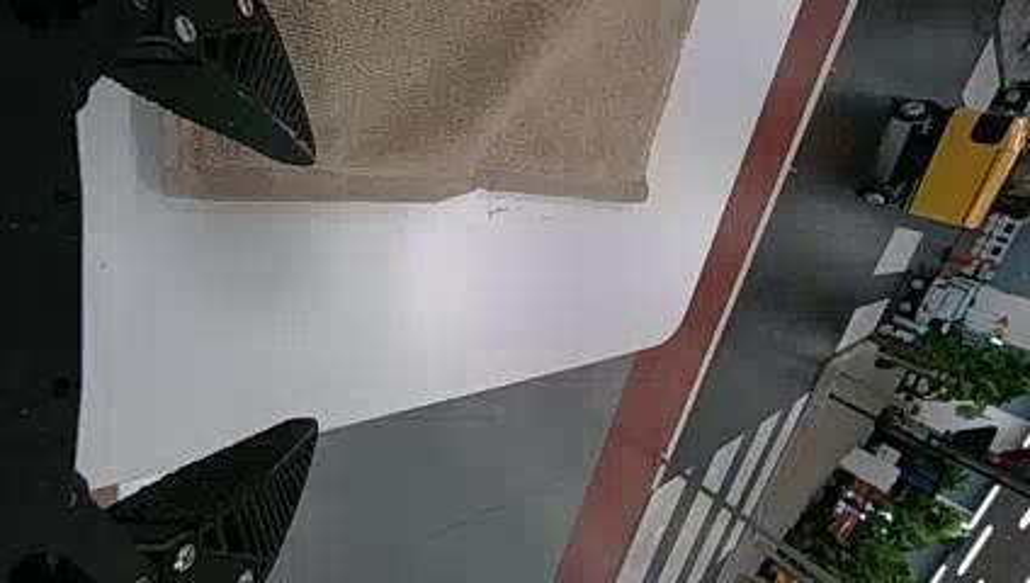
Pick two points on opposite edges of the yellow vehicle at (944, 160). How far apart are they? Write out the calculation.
True span ≈ 70.2 cm
Opposite edges: (929, 216), (958, 111)
Span in pixels = √((958 − 929)² + (216 − 111)²) = 109 px
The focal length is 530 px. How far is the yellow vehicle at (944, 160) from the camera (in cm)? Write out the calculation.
Distance = focal length × true span ÷ span in pixels = 530 × 70.2 ÷ 109 = 341.3 cm
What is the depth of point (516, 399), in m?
1.987
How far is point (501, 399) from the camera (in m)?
1.921
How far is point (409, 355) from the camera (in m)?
0.330
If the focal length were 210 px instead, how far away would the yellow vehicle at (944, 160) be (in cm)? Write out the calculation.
Distance = focal length × true span ÷ span in pixels = 210 × 70.2 ÷ 109 = 135.2 cm
